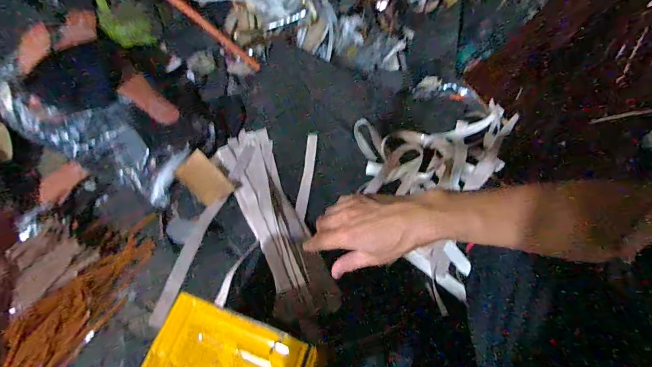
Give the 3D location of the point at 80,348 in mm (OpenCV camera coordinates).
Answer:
(-512, 344, 707)

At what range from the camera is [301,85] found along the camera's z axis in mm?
1039

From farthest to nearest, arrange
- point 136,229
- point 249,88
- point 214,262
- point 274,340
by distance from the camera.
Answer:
point 249,88 > point 136,229 > point 214,262 > point 274,340

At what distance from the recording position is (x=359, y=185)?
0.84 metres

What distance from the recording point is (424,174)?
0.82 m

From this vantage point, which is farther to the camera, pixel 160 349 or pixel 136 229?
pixel 136 229

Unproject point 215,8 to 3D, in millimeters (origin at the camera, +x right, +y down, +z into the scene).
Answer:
(-335, -529, 1028)

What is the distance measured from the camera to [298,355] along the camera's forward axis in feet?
1.46

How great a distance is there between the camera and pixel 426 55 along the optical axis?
1.02 meters

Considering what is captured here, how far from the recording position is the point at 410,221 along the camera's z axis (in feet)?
1.17

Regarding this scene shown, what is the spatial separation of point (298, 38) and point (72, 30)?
1.975 ft

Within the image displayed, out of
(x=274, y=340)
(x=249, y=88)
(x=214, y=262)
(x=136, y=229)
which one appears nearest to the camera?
(x=274, y=340)

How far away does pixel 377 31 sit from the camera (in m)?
1.08

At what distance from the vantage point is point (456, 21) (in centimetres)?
102.9

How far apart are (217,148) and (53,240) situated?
40.9 centimetres

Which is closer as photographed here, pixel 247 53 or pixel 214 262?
pixel 214 262

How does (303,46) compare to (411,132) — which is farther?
(303,46)

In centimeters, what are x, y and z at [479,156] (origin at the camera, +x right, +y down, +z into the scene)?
(36.9, -6.5, 81.8)

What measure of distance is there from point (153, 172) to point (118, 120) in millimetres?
153

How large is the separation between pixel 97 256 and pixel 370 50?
3.073ft

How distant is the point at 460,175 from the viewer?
79.6cm

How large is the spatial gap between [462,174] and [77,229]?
91.3cm

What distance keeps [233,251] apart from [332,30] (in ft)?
2.35
